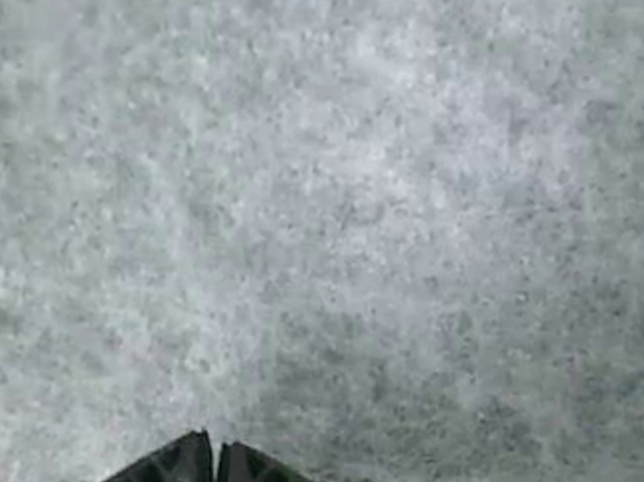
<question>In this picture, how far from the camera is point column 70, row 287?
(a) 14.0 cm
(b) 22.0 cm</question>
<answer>a</answer>
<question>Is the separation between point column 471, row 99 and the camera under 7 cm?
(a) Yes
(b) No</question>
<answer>b</answer>
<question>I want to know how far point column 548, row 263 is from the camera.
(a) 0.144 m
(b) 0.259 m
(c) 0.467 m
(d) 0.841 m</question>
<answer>a</answer>
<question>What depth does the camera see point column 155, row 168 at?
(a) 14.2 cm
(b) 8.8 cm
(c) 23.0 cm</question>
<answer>a</answer>
